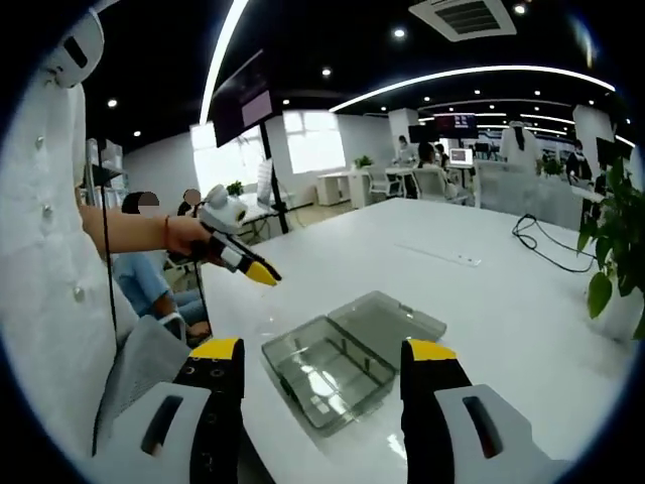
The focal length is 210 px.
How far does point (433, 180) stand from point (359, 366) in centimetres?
212.2

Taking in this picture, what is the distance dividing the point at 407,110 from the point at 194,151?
5.51m

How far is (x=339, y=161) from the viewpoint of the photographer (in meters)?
5.62

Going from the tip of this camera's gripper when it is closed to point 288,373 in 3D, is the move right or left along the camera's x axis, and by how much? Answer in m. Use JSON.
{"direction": "left", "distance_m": 0.056}

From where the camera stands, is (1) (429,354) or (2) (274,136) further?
(2) (274,136)

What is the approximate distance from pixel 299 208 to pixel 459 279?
5.08 m

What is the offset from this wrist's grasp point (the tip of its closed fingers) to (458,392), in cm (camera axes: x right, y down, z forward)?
(4.4, -1.0, -7.4)

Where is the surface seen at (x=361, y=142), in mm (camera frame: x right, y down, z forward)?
(1137, -3123, 5807)

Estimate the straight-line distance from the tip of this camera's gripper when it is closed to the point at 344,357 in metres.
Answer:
0.20

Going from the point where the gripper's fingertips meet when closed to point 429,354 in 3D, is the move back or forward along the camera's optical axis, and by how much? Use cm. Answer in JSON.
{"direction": "back", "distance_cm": 4.0}

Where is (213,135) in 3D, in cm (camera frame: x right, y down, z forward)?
(-257.8, -259.6, 401.8)

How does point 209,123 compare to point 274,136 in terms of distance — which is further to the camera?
point 274,136

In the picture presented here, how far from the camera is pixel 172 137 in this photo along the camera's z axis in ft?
11.74

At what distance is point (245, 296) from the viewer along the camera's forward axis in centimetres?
50.4

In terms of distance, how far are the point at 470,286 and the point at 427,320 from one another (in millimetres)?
173

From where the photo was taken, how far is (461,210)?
0.87 meters

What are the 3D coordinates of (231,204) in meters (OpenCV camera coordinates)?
(-0.158, -0.073, 0.337)

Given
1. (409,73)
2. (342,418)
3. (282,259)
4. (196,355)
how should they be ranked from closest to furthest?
(196,355) → (342,418) → (282,259) → (409,73)

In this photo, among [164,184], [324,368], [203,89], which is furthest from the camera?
[164,184]

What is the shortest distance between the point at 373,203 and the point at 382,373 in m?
3.98

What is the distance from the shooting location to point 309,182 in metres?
5.34

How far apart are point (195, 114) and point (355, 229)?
5.06 m

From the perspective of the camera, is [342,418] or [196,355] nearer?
[196,355]

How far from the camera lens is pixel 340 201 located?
5.11 m

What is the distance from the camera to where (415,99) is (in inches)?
168.76

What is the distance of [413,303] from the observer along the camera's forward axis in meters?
0.38

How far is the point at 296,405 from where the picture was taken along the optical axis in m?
0.22
